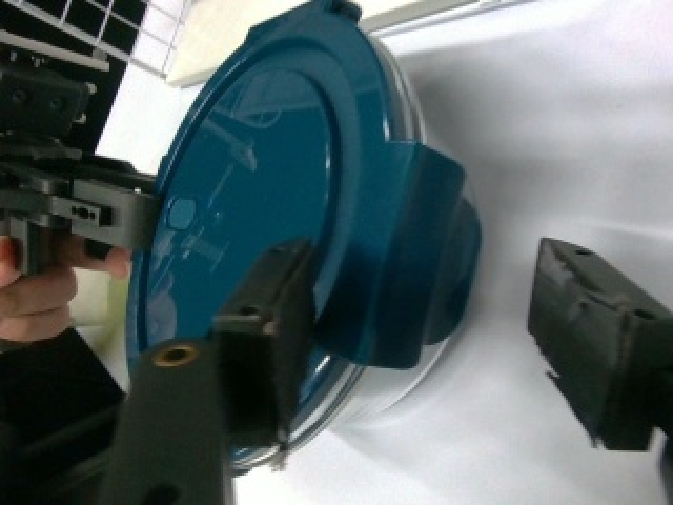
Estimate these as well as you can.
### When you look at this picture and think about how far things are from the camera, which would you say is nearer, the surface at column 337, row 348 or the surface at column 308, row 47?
The surface at column 337, row 348.

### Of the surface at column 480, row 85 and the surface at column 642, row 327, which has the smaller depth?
The surface at column 642, row 327.

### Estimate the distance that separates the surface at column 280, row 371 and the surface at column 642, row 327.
2.1 in.

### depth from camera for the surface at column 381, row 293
3.8 in.

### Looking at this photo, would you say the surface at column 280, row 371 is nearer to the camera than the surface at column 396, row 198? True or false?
True.

